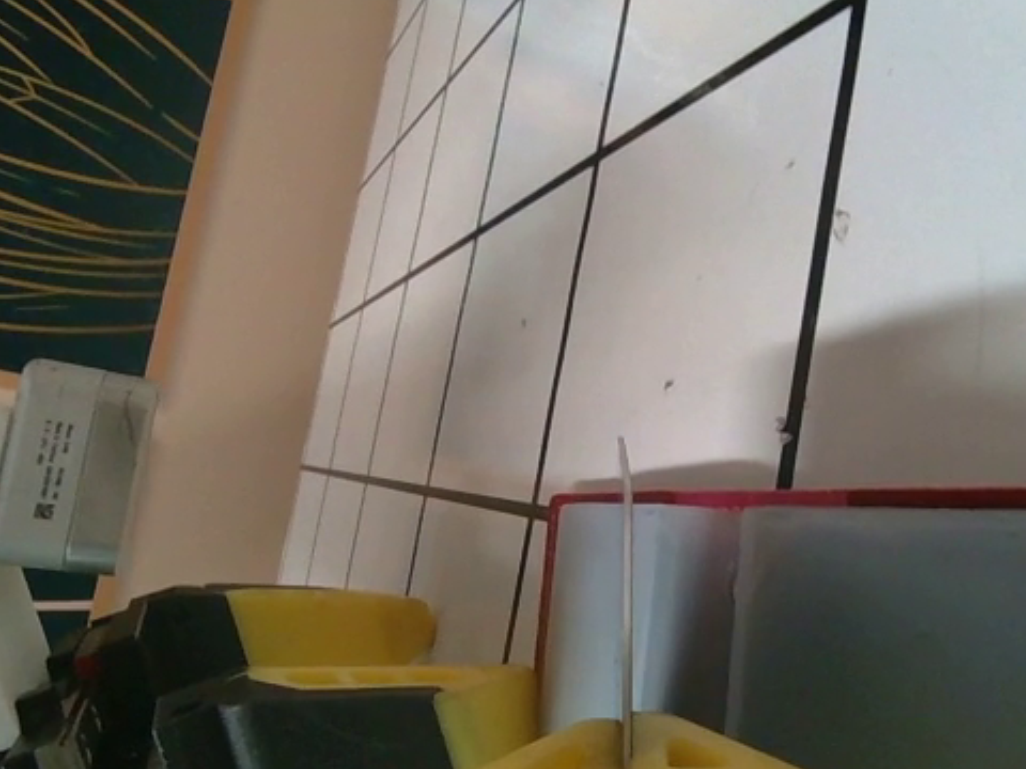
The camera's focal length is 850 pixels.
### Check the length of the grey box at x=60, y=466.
1.6 inches

